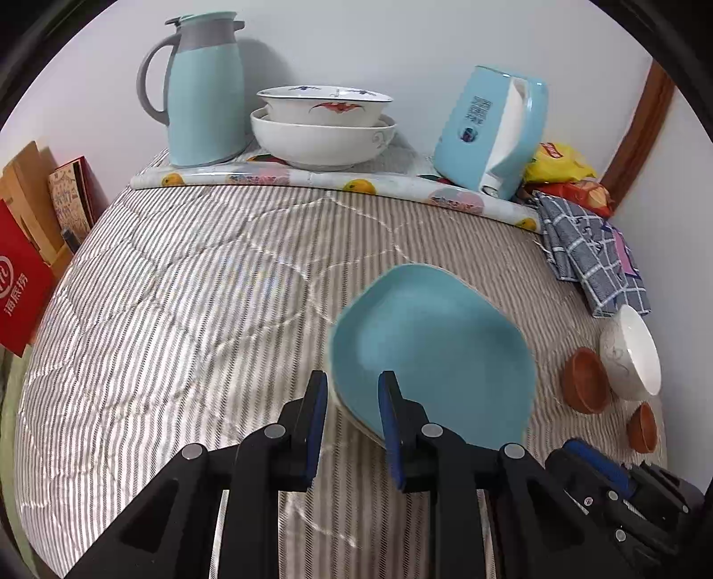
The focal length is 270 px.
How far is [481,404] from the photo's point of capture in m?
0.171

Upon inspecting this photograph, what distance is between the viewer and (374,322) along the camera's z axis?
0.191 m

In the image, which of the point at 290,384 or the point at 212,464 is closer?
the point at 212,464

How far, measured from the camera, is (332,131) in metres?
0.243

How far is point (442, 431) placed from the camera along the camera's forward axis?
77mm

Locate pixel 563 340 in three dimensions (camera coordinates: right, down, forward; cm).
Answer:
(23.8, 3.5, 23.9)

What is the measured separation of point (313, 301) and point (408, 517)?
0.590 feet

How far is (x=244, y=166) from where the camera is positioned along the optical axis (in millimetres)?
285

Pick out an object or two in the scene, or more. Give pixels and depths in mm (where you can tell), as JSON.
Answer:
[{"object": "white bowl", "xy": [633, 352]}, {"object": "teal plate", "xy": [432, 348], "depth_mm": 195}, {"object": "checked cloth", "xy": [593, 258]}, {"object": "blue kettle", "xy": [490, 134], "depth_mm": 273}, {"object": "teal thermos", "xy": [205, 89]}]

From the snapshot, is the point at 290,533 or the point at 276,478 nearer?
the point at 276,478

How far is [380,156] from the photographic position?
1.277 feet

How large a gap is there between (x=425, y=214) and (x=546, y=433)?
274 mm

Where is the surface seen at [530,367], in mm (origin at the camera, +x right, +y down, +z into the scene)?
(135, 44, 172)

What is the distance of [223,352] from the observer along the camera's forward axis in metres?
0.187

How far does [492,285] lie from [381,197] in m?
0.166

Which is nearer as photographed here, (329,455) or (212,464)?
(212,464)

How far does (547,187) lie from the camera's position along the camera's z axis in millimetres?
364

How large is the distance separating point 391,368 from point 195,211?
27.0cm
